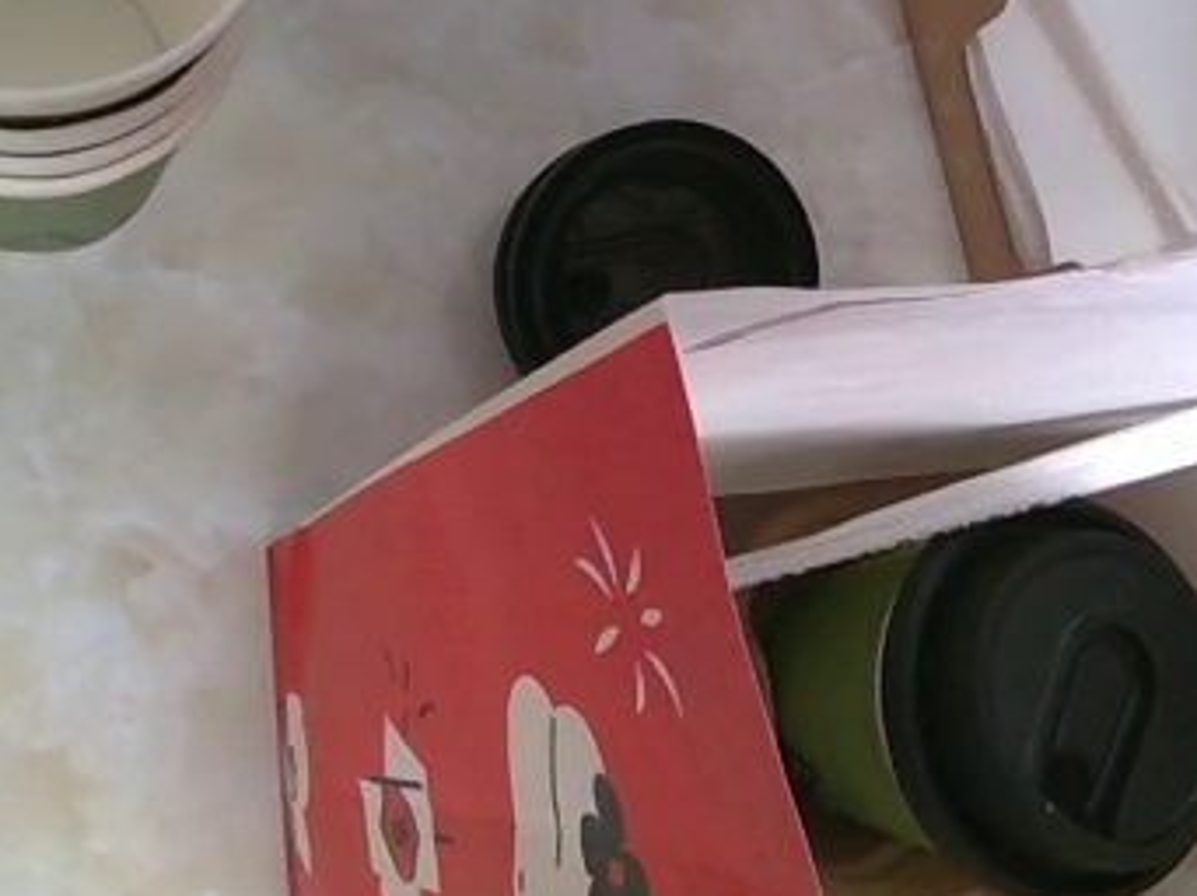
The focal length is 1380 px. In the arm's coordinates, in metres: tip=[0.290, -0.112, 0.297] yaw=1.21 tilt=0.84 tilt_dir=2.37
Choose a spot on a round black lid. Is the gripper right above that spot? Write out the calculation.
Round black lid: at (656, 208)
Going straight down, the gripper lands at: (196, 698)
Offset right in the picture ≈ 0.112 m
Offset up in the picture ≈ 0.135 m
Picture right, in the arm's axes = (cos(yaw), sin(yaw)) = (cos(1.21), sin(1.21)) = (0.353, 0.936)
Picture up, in the arm's axes = (-sin(yaw), cos(yaw)) = (-0.936, 0.353)
Move = offset right × picture right + offset up × picture up = 0.112 × (0.353, 0.936) + 0.135 × (-0.936, 0.353) = (-0.087, 0.152) m
Target = tip + move = (0.290, -0.112) + (-0.087, 0.152) = (0.203, 0.040) m
Distance to move = √((-0.087)² + 0.152²) = 0.175 m
Lined up (within 0.02 m)? 0.175 ≥ 0.02, so no
